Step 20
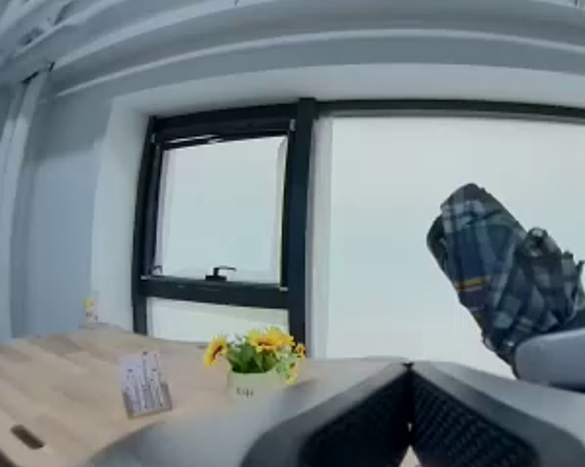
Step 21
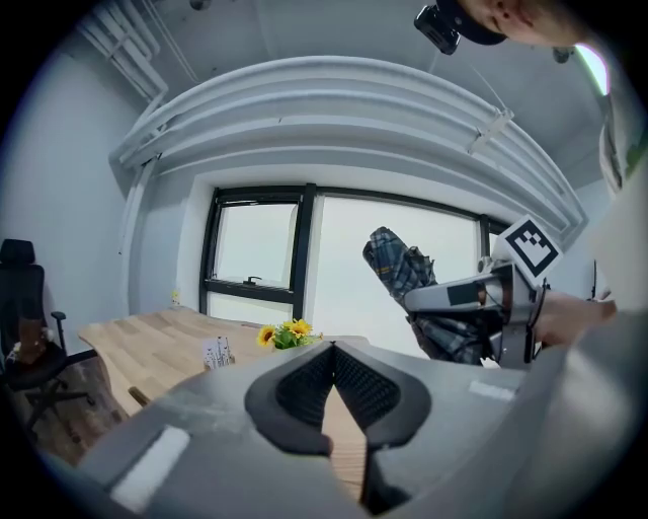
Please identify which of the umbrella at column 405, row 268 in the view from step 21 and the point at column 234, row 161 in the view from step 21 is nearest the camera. The umbrella at column 405, row 268 in the view from step 21.
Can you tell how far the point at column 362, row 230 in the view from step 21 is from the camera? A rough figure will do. 117 cm.
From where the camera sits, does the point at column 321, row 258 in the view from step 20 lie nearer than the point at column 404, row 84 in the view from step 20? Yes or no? No.
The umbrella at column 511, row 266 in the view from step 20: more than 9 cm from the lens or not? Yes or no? Yes.
